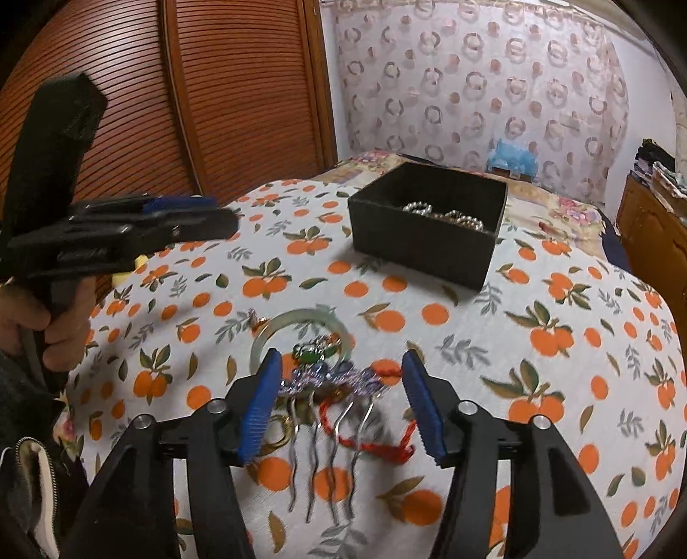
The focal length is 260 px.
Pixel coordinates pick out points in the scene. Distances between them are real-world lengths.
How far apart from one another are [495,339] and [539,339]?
3.9 centimetres

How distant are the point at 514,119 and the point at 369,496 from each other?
214.3 centimetres

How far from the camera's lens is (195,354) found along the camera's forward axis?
0.186m

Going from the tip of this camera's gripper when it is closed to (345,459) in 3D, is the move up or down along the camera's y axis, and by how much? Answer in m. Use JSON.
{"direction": "down", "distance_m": 0.056}

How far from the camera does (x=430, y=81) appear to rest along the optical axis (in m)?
1.429

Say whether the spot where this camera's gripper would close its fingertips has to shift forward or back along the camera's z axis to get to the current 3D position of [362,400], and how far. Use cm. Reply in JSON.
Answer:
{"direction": "forward", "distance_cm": 2.0}

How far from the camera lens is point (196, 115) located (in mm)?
654

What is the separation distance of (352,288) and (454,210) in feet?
0.472

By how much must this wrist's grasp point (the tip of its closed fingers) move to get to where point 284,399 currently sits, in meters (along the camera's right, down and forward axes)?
(-0.038, 0.033, 0.026)

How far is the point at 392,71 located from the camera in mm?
1499

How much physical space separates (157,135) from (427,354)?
3.160 feet

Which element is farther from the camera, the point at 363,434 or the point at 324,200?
the point at 324,200

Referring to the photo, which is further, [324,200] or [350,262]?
[324,200]

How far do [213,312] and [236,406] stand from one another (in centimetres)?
16.5

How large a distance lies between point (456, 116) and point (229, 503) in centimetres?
217.0

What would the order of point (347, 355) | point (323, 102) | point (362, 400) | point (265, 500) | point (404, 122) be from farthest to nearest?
point (404, 122)
point (323, 102)
point (347, 355)
point (362, 400)
point (265, 500)

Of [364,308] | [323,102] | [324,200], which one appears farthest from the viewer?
[323,102]

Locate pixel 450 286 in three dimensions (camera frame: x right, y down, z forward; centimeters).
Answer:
(9.0, -0.3, 21.0)

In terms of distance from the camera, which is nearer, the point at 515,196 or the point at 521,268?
the point at 521,268

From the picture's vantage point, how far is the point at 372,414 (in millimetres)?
142

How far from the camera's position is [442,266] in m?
0.206

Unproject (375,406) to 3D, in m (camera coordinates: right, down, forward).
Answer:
(0.020, 0.069, 0.146)

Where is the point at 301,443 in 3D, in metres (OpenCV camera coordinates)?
(-0.024, 0.088, 0.133)

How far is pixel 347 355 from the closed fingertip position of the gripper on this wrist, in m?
0.046

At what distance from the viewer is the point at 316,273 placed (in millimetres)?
241

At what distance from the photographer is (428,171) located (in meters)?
0.278

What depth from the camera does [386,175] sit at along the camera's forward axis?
0.261m
